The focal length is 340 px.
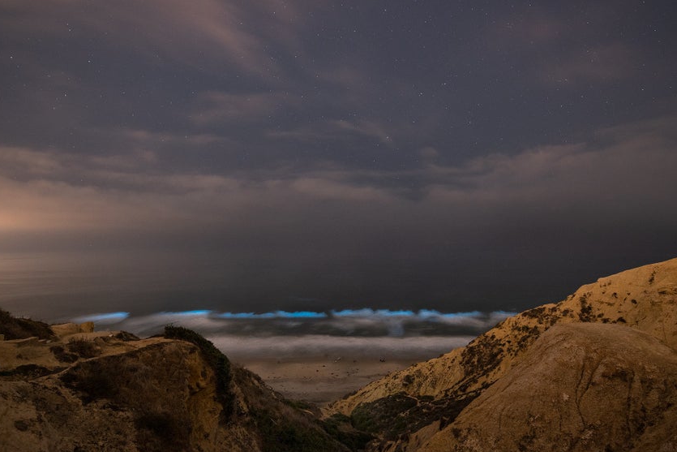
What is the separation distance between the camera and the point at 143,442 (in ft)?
45.4

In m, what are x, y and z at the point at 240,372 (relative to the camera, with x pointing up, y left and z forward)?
(-11.78, 7.82, 26.74)

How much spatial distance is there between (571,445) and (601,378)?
3828mm

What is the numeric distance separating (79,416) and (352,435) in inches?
1134

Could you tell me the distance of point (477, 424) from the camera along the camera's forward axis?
1750 centimetres

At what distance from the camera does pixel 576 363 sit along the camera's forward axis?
17.6 meters

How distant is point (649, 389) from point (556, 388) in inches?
151

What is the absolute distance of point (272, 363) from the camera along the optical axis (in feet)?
234

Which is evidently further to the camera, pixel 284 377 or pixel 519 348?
pixel 284 377

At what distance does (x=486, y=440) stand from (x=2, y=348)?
75.5ft

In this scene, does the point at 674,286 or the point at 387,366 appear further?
the point at 387,366

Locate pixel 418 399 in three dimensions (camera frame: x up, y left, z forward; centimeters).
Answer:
(-2160, -997, 4079)

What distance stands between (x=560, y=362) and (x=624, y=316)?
66.7ft

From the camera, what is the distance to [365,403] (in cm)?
4427

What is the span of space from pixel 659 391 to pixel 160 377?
947 inches

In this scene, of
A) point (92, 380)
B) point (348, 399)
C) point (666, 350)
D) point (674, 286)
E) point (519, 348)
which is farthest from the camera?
point (348, 399)

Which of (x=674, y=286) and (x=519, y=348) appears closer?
(x=674, y=286)

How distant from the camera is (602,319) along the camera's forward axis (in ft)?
110

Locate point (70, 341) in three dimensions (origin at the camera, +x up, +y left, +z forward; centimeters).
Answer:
(-590, 1354, 1716)

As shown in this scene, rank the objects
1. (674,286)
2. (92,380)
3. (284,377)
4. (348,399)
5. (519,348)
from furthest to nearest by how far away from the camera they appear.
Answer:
(284,377) > (348,399) > (519,348) > (674,286) > (92,380)

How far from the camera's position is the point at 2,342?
15324 millimetres

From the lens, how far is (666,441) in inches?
507

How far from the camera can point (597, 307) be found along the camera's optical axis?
3542 cm
